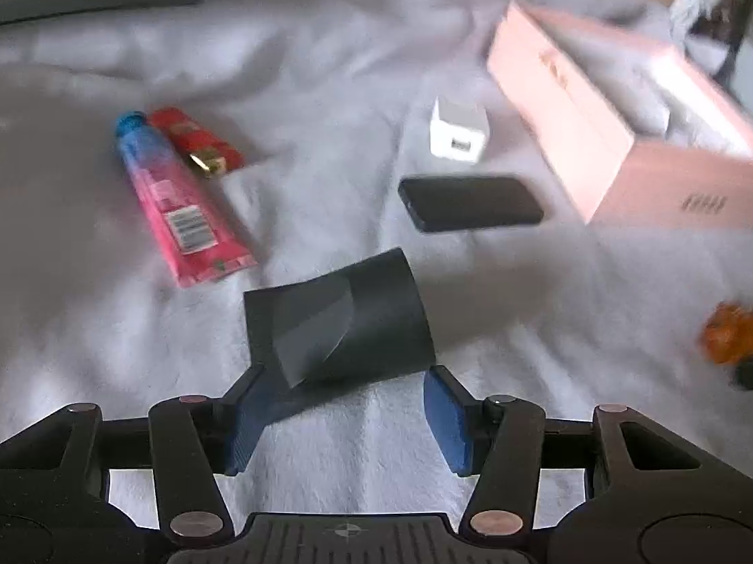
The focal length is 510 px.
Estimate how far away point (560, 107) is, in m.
0.315
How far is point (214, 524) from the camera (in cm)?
6.1
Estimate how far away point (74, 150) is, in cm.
24.3
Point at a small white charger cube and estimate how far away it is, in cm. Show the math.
Position in the image: (459, 125)
Opposite edges: (430, 126), (488, 136)
Size in the image = sqrt((488 - 430)**2 + (136 - 126)**2) = 59 px
Real size ~ 3.7 cm
Distance = focal length * real size / size in the image = 510 * 3.7 / 59 = 32.0 cm
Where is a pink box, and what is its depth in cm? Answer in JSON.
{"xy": [622, 174], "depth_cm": 26.4}
